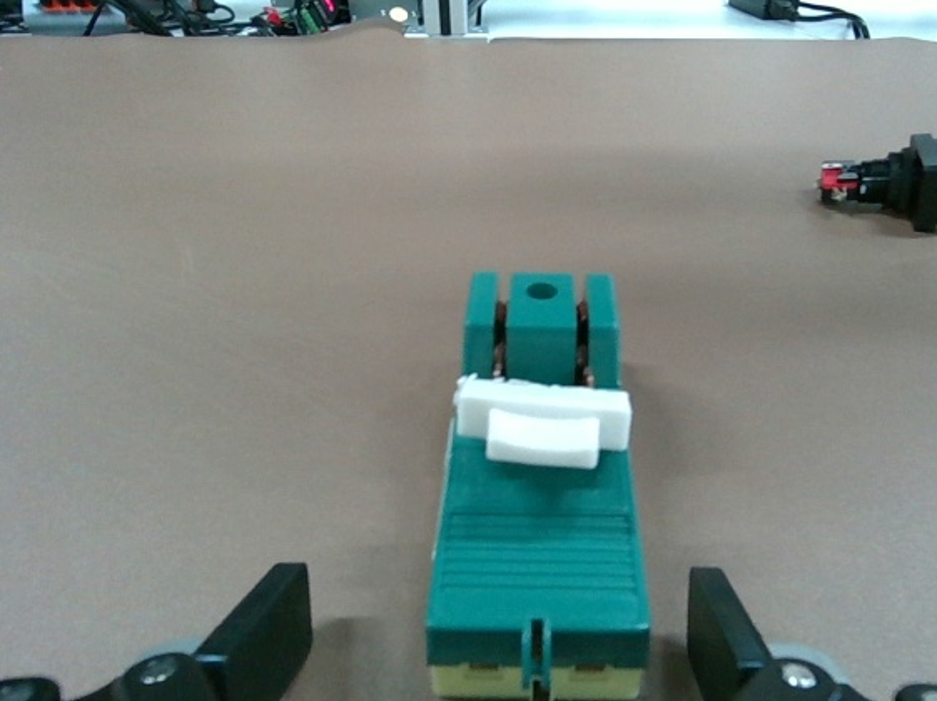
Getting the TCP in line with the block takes 0.4 in to the right and 1.1 in up.
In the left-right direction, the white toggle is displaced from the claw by 0.5 in to the right.
